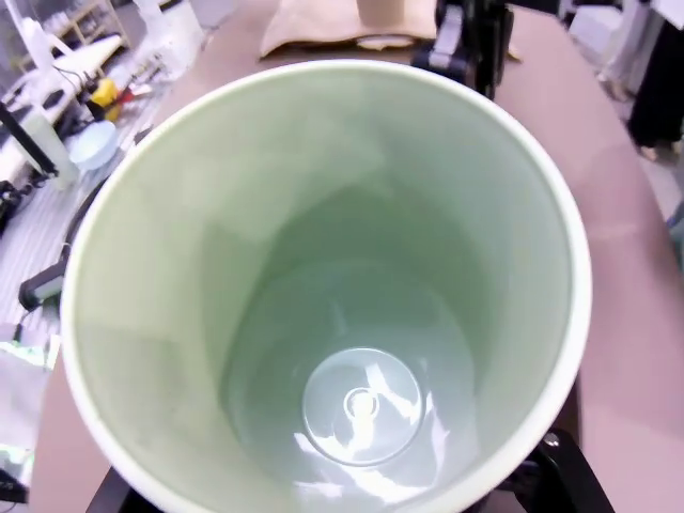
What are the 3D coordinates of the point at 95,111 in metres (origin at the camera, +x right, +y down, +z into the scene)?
(-0.561, -0.343, 0.689)

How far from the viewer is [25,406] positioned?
35.8 cm

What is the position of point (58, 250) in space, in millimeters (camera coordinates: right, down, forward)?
(-519, -27, 560)

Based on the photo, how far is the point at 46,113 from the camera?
72.2cm

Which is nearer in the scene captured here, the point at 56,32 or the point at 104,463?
the point at 104,463

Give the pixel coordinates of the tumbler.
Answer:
(342, 320)

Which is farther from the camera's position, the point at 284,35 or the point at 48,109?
the point at 48,109

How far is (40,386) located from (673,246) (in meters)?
0.769

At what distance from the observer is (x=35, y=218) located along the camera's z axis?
2.024 ft

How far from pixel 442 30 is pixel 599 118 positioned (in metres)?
0.340

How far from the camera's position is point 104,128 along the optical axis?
635 mm

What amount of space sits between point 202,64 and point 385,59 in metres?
0.284

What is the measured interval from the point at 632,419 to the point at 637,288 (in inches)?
4.44

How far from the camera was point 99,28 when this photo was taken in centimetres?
229.4

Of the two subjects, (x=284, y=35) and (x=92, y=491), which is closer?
(x=92, y=491)

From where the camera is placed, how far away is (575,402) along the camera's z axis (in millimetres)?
207

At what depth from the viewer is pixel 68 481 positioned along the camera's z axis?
0.235 metres

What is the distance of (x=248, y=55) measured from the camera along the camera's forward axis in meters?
0.508
